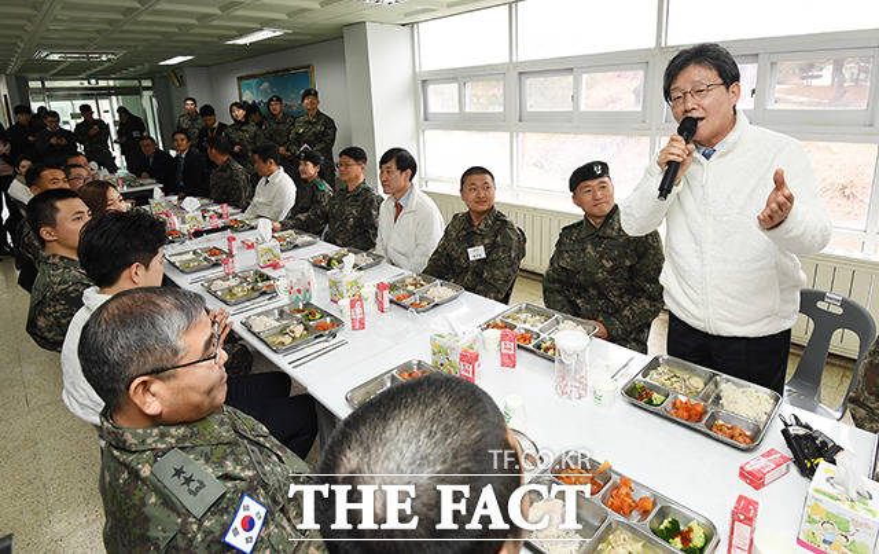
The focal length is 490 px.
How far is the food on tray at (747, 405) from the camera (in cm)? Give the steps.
Edge pixels: (719, 386), (774, 408)
Actual size ≈ 18.4 cm
Apparent size = √((774 − 719)² + (408 − 386)²) = 59 px
Depth = focal length × actual size / apparent size = 490 × 18.4 / 59 = 152.8 cm
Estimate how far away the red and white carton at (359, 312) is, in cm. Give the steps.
Edge pixels: (356, 297), (359, 330)
Actual size ≈ 15.2 cm
Apparent size = √((359 − 356)² + (330 − 297)²) = 33 px
Depth = focal length × actual size / apparent size = 490 × 15.2 / 33 = 225.7 cm
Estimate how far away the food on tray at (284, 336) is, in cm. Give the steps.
Edge pixels: (268, 343), (304, 326)
Actual size ≈ 18.1 cm
Apparent size = √((304 − 268)² + (343 − 326)²) = 40 px
Depth = focal length × actual size / apparent size = 490 × 18.1 / 40 = 221.7 cm
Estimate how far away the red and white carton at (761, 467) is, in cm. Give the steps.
Edge pixels: (743, 481), (788, 455)
Actual size ≈ 13.2 cm
Apparent size = √((788 − 743)² + (481 − 455)²) = 52 px
Depth = focal length × actual size / apparent size = 490 × 13.2 / 52 = 124.4 cm
